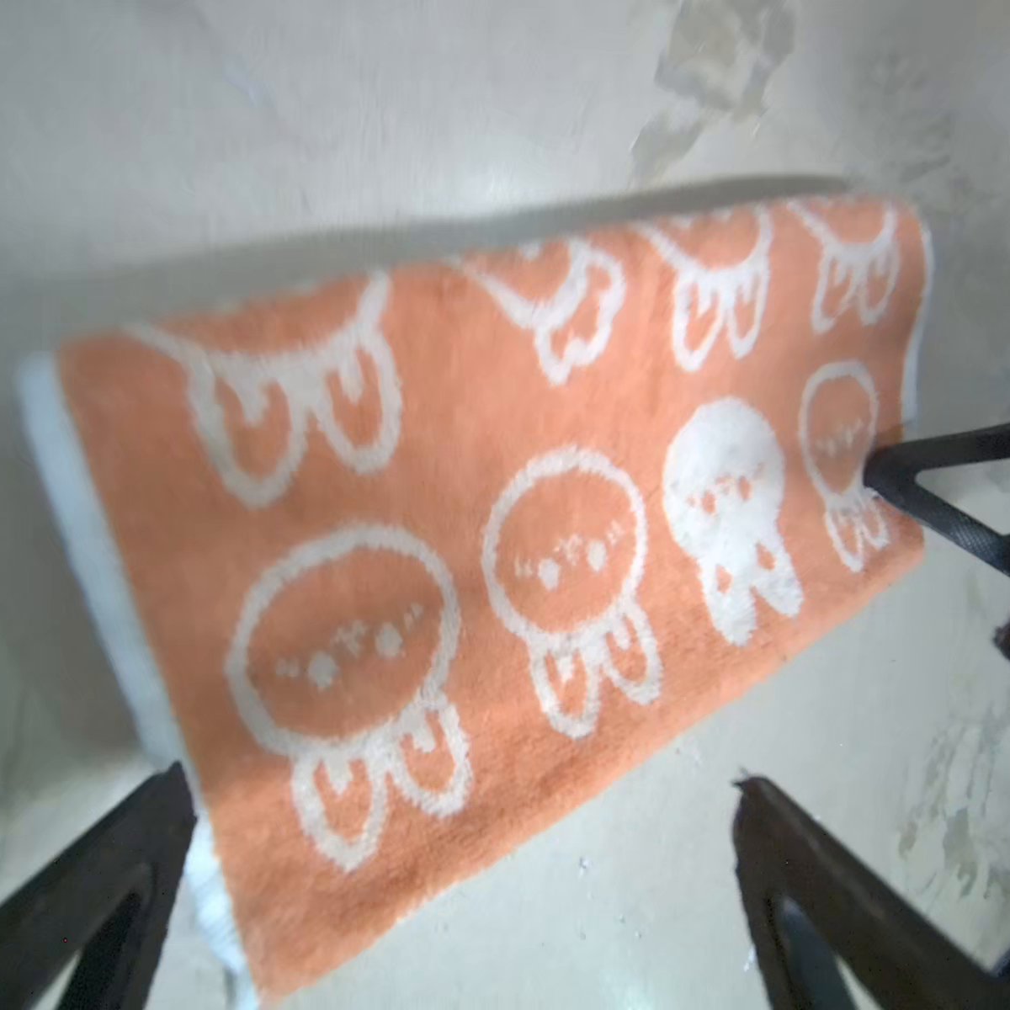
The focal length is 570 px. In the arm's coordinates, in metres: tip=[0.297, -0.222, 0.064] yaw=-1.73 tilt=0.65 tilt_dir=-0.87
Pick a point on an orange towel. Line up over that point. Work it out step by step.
Orange towel: at (466, 510)
Where the gripper would land: (381, 727)
Gap right in the picture: about 0.021 m
Gap up in the picture: about 0.047 m
Picture right, in the arm's axes = (cos(yaw), sin(yaw)) = (cos(-1.73), sin(-1.73)) = (-0.159, -0.987)
Picture up, in the arm's axes = (-sin(yaw), cos(yaw)) = (0.987, -0.159)
Move = gap right * picture right + gap up * picture up = 0.021 * (-0.159, -0.987) + 0.047 * (0.987, -0.159) = (0.043, -0.028) m
Target = tip + move = (0.297, -0.222) + (0.043, -0.028) = (0.340, -0.250) m
Distance to move = sqrt(0.043^2 + (-0.028)^2) = 0.051 m
Lined up before moving (within 0.02 m)? 0.051 >= 0.02, so no
